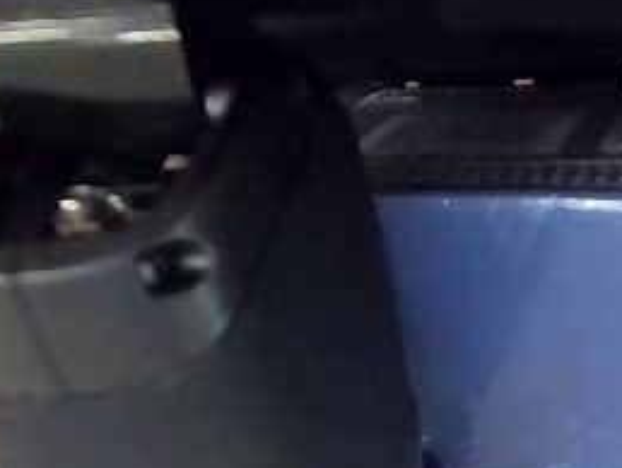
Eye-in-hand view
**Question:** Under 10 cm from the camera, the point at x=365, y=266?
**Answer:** yes

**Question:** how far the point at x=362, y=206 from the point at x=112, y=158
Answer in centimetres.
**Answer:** roughly 2 cm

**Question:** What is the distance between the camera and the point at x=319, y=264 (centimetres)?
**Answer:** roughly 6 cm

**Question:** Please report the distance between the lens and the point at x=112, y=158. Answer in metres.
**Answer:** roughly 0.06 m

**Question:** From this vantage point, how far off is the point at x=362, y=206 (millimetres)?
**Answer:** roughly 68 mm

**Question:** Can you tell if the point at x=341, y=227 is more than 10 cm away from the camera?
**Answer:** no

